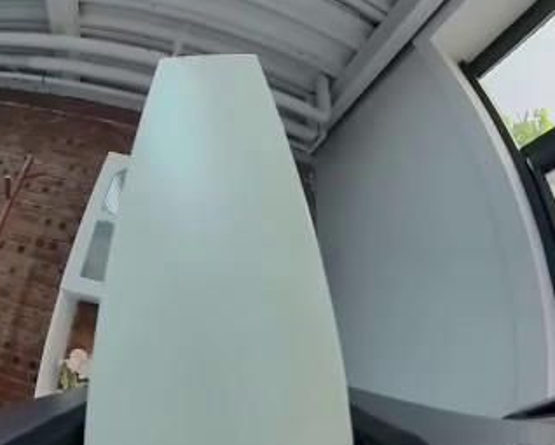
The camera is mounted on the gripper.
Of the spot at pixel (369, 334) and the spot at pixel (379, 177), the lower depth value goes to the spot at pixel (369, 334).
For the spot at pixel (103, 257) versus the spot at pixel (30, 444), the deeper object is the spot at pixel (103, 257).
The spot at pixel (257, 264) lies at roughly 0.082m from the camera.
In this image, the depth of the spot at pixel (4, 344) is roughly 0.707m.
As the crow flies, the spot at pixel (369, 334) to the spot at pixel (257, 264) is 1.307m.
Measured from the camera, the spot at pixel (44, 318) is 0.856m away.
